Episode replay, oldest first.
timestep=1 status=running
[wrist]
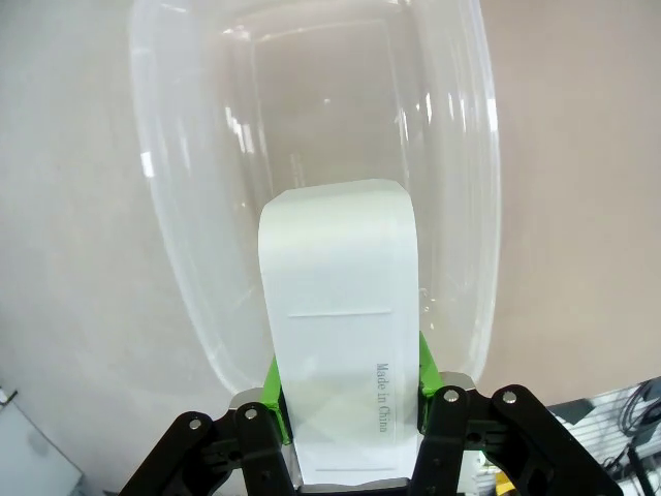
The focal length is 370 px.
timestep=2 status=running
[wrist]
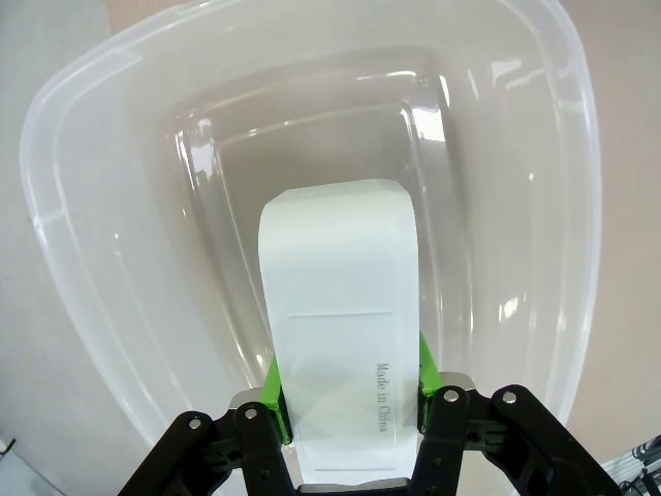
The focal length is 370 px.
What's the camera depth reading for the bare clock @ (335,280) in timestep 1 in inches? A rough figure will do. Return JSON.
{"result_in": 4}
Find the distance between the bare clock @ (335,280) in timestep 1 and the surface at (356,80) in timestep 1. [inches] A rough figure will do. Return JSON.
{"result_in": 9}
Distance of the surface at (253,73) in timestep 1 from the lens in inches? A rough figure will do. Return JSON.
{"result_in": 11}
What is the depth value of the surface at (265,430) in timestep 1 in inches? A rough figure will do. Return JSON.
{"result_in": 4}
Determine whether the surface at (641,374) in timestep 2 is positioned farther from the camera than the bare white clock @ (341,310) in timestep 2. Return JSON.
{"result": true}
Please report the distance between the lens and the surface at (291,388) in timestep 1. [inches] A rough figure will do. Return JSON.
{"result_in": 5}
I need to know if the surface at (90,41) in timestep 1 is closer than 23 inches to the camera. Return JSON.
{"result": true}
